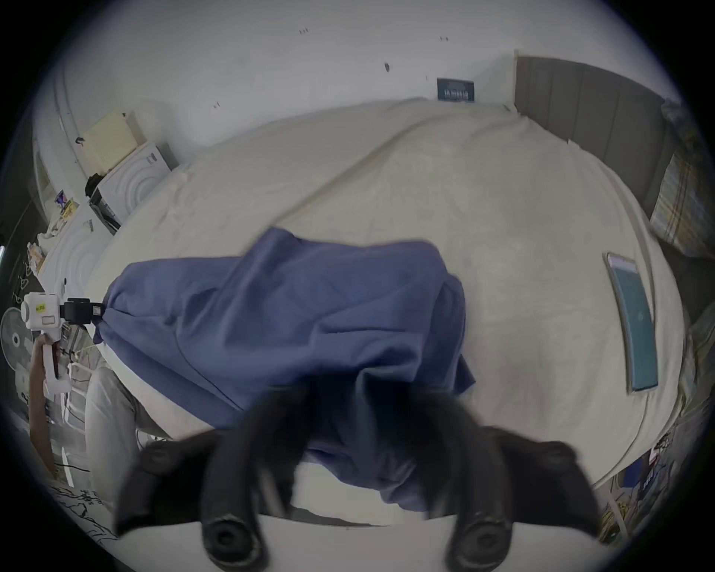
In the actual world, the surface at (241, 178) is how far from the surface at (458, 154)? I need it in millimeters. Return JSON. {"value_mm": 420}
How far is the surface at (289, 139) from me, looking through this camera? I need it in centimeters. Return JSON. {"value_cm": 46.9}
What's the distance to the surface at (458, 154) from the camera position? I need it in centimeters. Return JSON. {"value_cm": 26.6}
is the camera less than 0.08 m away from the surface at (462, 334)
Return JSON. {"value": false}
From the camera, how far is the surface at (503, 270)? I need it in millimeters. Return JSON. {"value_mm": 155}
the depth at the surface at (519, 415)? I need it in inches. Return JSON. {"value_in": 3.8}
